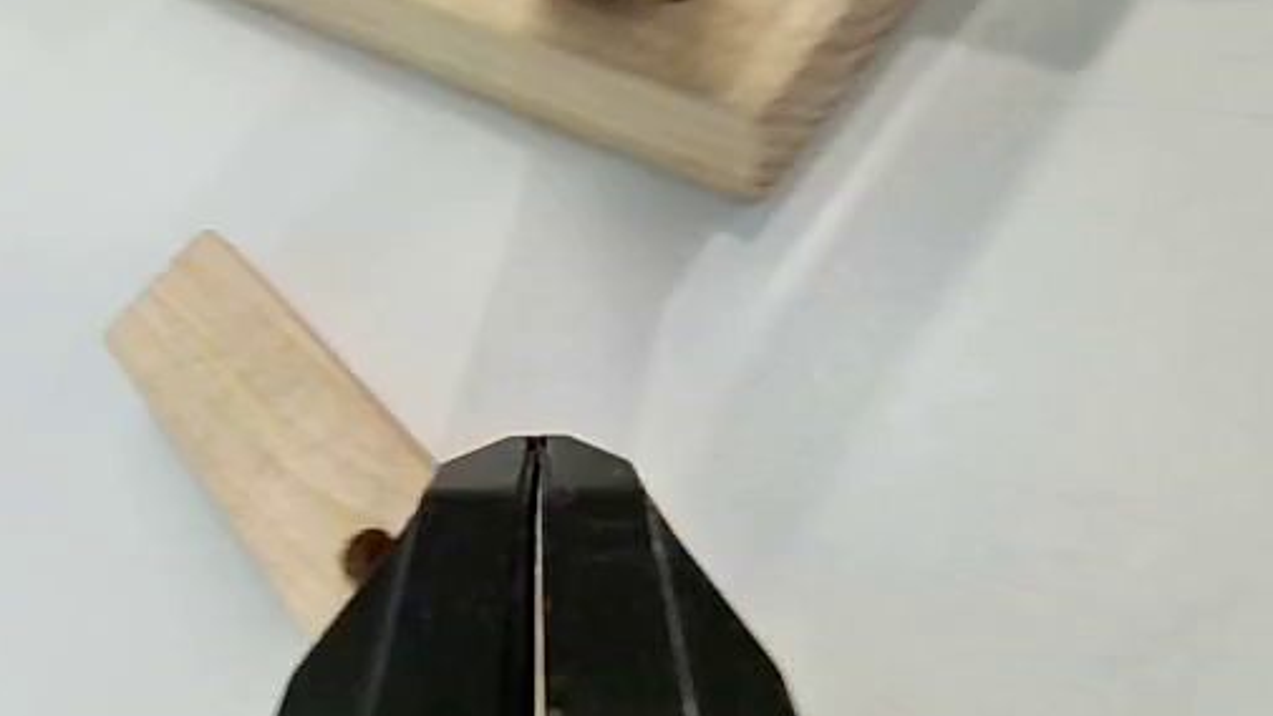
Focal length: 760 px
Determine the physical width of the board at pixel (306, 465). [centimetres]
3.7 cm.

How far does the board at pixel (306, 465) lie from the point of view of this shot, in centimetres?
14.8 cm.

